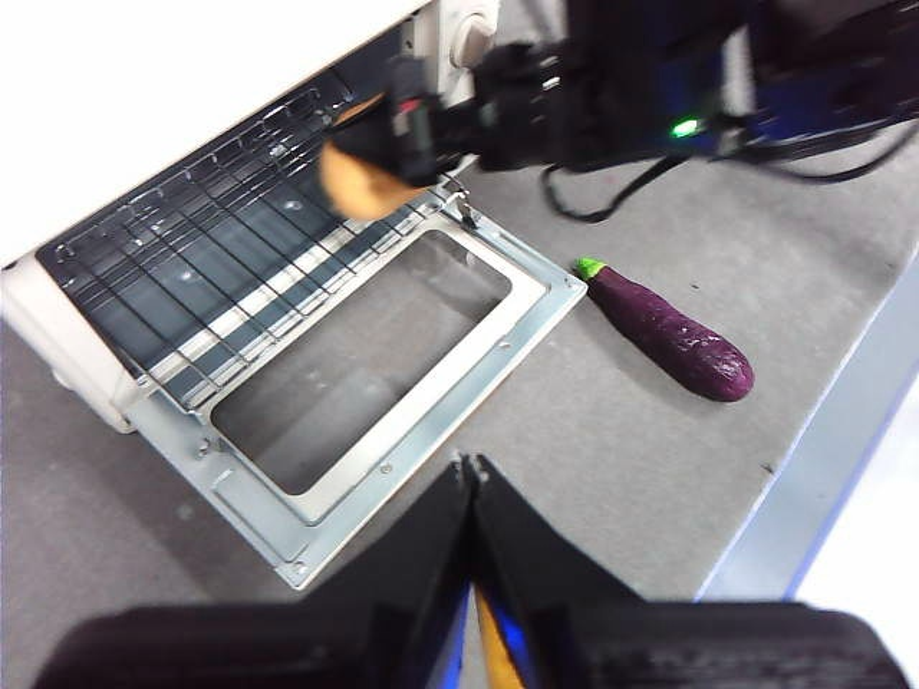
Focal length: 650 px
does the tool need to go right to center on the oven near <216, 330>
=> no
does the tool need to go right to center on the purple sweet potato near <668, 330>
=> yes
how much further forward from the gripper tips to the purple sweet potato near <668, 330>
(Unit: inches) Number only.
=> 14
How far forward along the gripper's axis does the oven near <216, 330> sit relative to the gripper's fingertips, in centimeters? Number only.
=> 32
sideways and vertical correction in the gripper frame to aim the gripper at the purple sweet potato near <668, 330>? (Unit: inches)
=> 6 right, then 4 down
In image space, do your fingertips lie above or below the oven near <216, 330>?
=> below
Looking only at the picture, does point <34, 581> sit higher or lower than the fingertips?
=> lower
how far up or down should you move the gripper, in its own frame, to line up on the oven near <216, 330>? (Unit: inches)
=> 3 down
